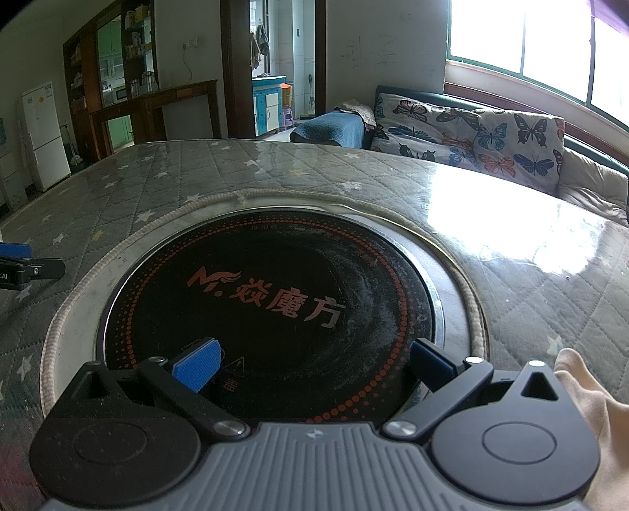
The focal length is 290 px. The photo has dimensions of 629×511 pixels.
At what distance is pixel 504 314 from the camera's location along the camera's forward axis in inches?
6.82

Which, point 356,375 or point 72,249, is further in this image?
point 72,249

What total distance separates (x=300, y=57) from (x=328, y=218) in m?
4.435

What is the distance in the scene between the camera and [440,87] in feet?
4.584

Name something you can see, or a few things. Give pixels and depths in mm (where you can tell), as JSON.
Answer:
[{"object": "butterfly-print sofa", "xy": [472, 130], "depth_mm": 1279}, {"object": "fridge", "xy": [43, 134]}, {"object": "beige cloth", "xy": [590, 409]}, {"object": "black round cooktop", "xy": [275, 299], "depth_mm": 188}]

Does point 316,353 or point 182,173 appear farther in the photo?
point 182,173

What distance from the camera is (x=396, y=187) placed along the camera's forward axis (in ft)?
1.060

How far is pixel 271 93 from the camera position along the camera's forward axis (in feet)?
9.098

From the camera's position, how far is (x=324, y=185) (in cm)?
32.2

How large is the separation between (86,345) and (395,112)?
5.551ft

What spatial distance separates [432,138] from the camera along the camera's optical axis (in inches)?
53.43

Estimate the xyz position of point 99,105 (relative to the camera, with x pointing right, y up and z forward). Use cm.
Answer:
(-270.3, 211.1, 236.1)

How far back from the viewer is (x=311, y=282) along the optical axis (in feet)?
0.620

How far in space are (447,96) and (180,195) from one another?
1710mm

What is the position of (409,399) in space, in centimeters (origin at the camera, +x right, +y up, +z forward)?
(4.0, -5.4, 11.4)

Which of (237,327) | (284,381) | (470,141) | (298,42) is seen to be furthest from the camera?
(298,42)

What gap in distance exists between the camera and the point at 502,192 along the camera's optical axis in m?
0.335

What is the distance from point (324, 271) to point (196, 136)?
105.70 inches
